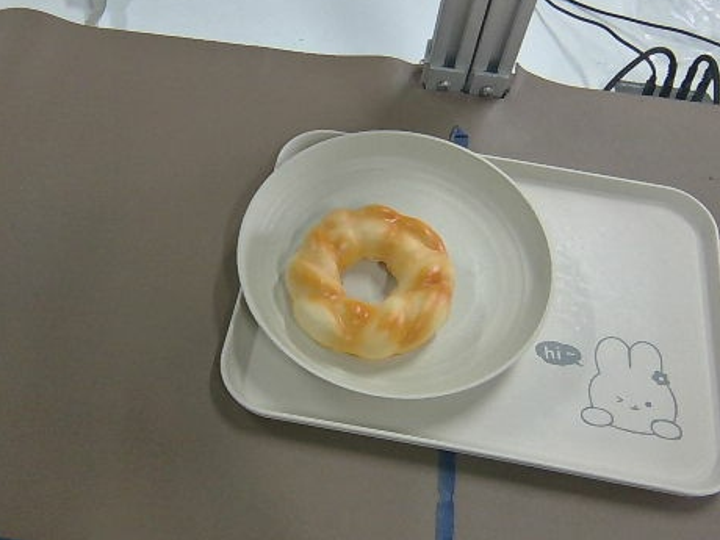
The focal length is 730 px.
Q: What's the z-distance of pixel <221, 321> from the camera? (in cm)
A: About 45.1 centimeters from the camera.
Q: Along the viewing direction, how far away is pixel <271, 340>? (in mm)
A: It's about 414 millimeters away.
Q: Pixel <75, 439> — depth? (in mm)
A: Estimated at 403 millimeters.
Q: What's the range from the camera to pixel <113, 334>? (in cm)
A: Depth: 44.0 centimeters.
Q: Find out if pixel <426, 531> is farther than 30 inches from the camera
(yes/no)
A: No
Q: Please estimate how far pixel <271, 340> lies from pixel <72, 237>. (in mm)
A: That's roughly 164 millimeters.
